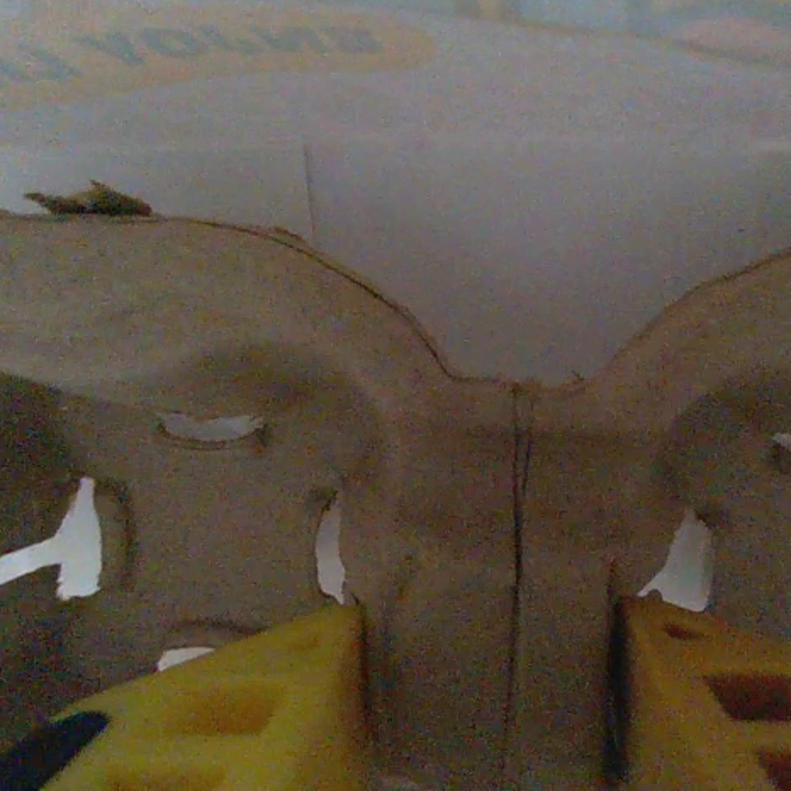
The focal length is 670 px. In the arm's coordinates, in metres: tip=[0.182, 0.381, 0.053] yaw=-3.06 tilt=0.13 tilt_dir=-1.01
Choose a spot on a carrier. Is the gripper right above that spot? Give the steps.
Carrier: at (504, 420)
Where the gripper would land: (490, 637)
Error right in the image ≈ 0.003 m
Error up in the image ≈ 0.034 m
Image right, in the arm's axes = (cos(yaw), sin(yaw)) = (cos(-3.06), sin(-3.06)) = (-0.997, -0.082)
Image up, in the arm's axes = (-sin(yaw), cos(yaw)) = (0.082, -0.997)
Move = error right × image right + error up × image up = 0.003 × (-0.997, -0.082) + 0.034 × (0.082, -0.997) = (0.000, -0.034) m
Goal = tip + move = (0.182, 0.381) + (0.000, -0.034) = (0.182, 0.347) m
Length of the move = √(0.000² + (-0.034)²) = 0.034 m
Lined up (within 0.02 m)? 0.034 ≥ 0.02, so no
